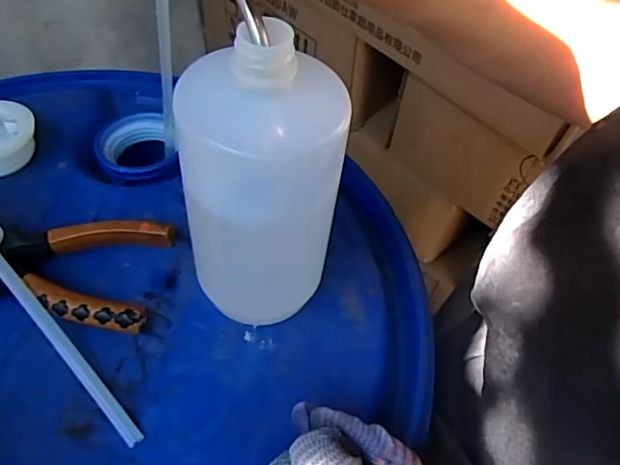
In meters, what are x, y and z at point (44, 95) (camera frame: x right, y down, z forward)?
(-0.266, -0.137, 0.546)

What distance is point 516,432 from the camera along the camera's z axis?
21.1 cm

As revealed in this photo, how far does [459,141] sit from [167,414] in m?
0.883

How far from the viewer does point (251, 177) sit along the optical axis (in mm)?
256

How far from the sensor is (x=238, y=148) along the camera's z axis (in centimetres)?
24.8

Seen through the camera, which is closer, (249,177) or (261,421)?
(249,177)

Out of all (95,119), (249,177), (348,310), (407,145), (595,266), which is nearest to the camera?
(595,266)

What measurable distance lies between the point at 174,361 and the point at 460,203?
0.799m

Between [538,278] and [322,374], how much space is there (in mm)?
186

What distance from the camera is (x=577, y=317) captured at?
19.9 centimetres

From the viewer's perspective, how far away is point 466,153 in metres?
1.063

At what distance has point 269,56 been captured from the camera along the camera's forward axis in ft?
0.789

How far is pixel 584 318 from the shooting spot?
0.646 ft

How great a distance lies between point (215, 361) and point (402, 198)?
779mm

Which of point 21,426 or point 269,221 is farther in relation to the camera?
point 21,426

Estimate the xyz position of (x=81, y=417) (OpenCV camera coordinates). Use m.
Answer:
(-0.142, 0.115, 0.335)

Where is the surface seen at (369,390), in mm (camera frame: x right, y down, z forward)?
(40, 107, 364)

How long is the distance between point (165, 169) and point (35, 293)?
0.165 metres

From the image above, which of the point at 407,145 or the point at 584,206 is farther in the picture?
the point at 407,145

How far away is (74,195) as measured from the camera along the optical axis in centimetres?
45.5

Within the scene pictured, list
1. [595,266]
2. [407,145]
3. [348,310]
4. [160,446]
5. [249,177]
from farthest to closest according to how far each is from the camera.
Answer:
[407,145]
[348,310]
[160,446]
[249,177]
[595,266]

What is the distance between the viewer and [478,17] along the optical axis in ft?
0.929

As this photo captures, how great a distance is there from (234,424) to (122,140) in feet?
1.014
